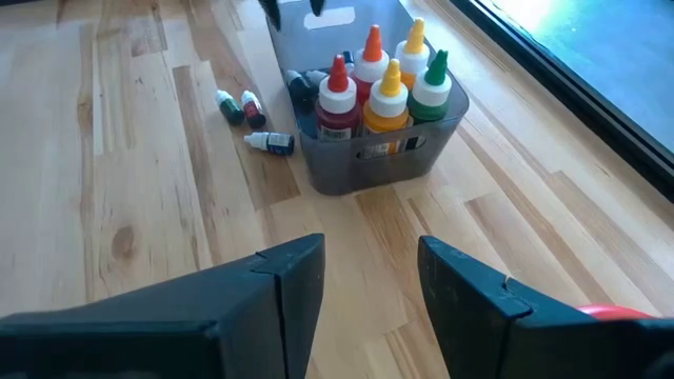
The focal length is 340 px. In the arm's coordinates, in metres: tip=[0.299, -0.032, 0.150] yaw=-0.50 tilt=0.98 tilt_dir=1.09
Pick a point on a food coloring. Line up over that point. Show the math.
Food coloring: pixel (374, 88)
Going straight down, the gripper lands at: (364, 350)
Error right in the image ≈ 0.007 m
Error up in the image ≈ 0.143 m
Image right, in the arm's axes = (cos(yaw), sin(yaw)) = (cos(-0.50), sin(-0.50)) = (0.878, -0.479)
Image up, in the arm's axes = (-sin(yaw), cos(yaw)) = (0.479, 0.878)
Move = error right × image right + error up × image up = 0.007 × (0.878, -0.479) + 0.143 × (0.479, 0.878) = (0.075, 0.122) m
Goal = tip + move = (0.299, -0.032) + (0.075, 0.122) = (0.374, 0.090) m
Length of the move = √(0.075² + 0.122²) = 0.143 m
Lined up to begin with (within 0.02 m)? 0.143 ≥ 0.02, so no
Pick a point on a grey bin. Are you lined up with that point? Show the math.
Grey bin: pixel (395, 148)
Going straight down, the gripper lands at: (364, 350)
Error right in the image ≈ 0.026 m
Error up in the image ≈ 0.130 m
Image right, in the arm's axes = (cos(yaw), sin(yaw)) = (cos(-0.50), sin(-0.50)) = (0.878, -0.479)
Image up, in the arm's axes = (-sin(yaw), cos(yaw)) = (0.479, 0.878)
Move = error right × image right + error up × image up = 0.026 × (0.878, -0.479) + 0.130 × (0.479, 0.878) = (0.085, 0.102) m
Goal = tip + move = (0.299, -0.032) + (0.085, 0.102) = (0.384, 0.070) m
Length of the move = √(0.085² + 0.102²) = 0.133 m
Lined up (within 0.02 m)? 0.133 ≥ 0.02, so no
